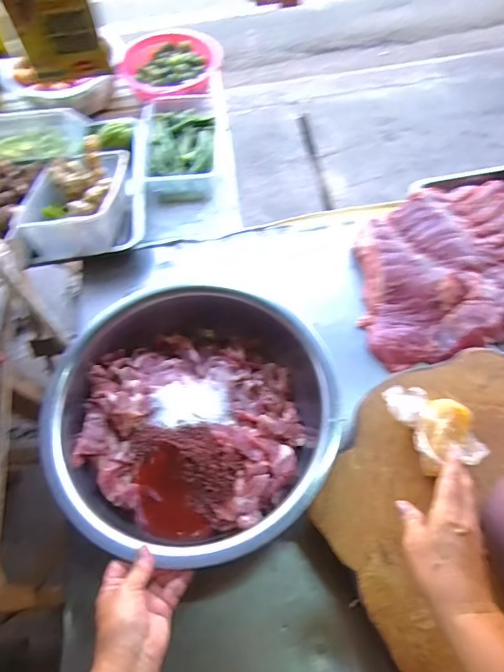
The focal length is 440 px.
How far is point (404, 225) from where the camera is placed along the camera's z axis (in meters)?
0.781

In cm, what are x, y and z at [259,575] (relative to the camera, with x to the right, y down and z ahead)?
(1.0, 32.0, 59.0)

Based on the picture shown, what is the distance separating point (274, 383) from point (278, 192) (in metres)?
1.459

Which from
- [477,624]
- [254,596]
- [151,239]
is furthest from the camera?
[151,239]

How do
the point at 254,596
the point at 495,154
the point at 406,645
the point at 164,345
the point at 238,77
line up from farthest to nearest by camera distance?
the point at 238,77, the point at 495,154, the point at 164,345, the point at 254,596, the point at 406,645

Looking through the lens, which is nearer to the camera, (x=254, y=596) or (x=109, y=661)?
(x=109, y=661)

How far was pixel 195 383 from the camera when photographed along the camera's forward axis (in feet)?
2.049

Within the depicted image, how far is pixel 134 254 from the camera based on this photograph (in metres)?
0.853

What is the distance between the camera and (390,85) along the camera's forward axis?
2.112 metres

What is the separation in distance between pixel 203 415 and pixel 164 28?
0.950m

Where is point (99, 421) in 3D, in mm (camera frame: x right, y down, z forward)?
(-213, 119, 617)

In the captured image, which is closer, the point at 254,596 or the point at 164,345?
the point at 254,596

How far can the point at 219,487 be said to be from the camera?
1.853 ft

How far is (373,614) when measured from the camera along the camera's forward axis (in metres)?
0.489

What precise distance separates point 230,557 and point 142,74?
1.045 meters

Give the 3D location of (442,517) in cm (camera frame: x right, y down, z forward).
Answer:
(18.5, 17.7, 43.1)

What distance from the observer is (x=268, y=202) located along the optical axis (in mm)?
1921

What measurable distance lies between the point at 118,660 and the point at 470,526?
1.127 ft

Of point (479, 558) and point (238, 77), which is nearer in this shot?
point (479, 558)

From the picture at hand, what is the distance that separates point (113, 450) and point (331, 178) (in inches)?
63.38

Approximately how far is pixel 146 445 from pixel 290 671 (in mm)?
327

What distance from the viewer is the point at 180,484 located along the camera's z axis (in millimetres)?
564

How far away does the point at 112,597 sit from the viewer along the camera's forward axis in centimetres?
43.8
